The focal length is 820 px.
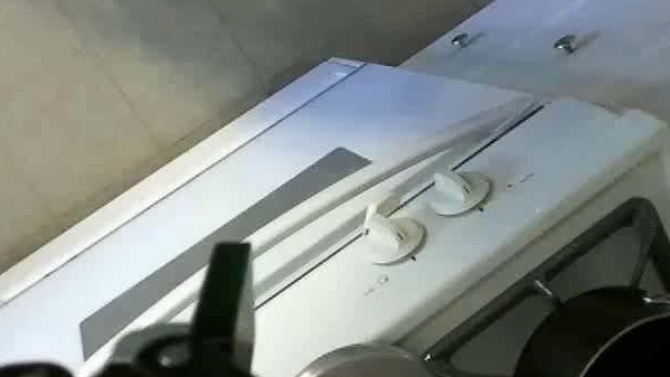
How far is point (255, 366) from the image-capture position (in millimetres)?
710

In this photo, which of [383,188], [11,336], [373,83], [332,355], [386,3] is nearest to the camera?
[332,355]

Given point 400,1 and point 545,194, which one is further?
point 400,1

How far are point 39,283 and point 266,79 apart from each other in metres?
0.552

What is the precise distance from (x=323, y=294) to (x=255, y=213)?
0.996 ft

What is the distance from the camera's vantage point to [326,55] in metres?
1.569

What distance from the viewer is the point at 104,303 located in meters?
1.051

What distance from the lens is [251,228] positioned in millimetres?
994

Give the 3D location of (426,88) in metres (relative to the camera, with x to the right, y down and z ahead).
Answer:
(0.121, -0.132, 1.087)

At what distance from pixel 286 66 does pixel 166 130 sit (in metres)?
0.256

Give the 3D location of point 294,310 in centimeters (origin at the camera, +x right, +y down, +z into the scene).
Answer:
(-3.7, 11.1, 74.9)

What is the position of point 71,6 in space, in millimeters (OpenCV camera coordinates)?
(-455, -315, 1401)

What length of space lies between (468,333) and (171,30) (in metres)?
0.953

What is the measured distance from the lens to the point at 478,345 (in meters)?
0.718

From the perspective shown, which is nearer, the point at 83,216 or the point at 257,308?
the point at 257,308

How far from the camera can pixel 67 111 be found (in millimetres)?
1443

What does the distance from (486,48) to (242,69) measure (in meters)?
0.469

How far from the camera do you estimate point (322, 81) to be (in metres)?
1.429

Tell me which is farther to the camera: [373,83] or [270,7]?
[270,7]

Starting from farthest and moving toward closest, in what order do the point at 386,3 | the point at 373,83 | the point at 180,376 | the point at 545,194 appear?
the point at 386,3 > the point at 373,83 > the point at 545,194 > the point at 180,376

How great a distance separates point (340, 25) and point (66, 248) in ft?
2.126

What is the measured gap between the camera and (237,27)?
1503 mm

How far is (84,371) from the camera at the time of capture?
2.796ft
